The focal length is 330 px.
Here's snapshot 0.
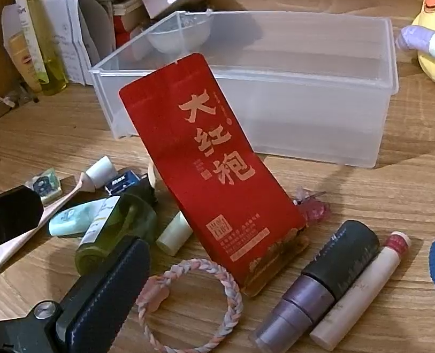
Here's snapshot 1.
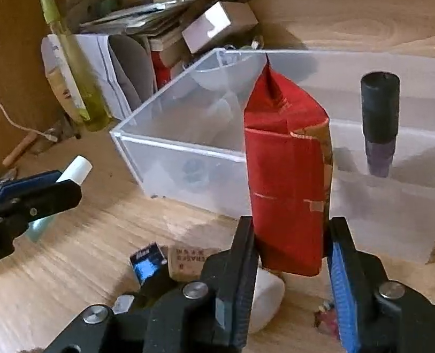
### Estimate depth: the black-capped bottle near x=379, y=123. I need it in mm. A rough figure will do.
Roughly 193 mm.

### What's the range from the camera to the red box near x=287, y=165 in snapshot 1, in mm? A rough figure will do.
Roughly 94 mm.

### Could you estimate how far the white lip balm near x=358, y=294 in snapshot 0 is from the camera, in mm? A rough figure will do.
Roughly 155 mm.

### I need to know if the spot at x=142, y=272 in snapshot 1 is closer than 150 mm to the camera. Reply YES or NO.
NO.

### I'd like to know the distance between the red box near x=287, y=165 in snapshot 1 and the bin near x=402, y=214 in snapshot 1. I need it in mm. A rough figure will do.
Roughly 103 mm.

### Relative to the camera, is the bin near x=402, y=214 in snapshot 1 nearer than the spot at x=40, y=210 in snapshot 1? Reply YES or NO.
YES.

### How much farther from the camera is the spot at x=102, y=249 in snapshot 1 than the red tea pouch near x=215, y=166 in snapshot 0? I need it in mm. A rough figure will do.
103 mm.

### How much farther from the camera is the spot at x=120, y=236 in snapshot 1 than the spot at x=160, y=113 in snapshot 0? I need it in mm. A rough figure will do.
121 mm.

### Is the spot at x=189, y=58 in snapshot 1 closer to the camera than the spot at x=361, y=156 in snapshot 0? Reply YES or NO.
NO.

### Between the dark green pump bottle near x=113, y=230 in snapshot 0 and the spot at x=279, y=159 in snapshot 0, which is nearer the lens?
The dark green pump bottle near x=113, y=230 in snapshot 0.

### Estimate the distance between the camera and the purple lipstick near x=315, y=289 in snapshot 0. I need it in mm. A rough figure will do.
Roughly 154 mm.

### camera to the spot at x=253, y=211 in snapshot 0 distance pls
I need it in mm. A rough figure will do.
Roughly 181 mm.

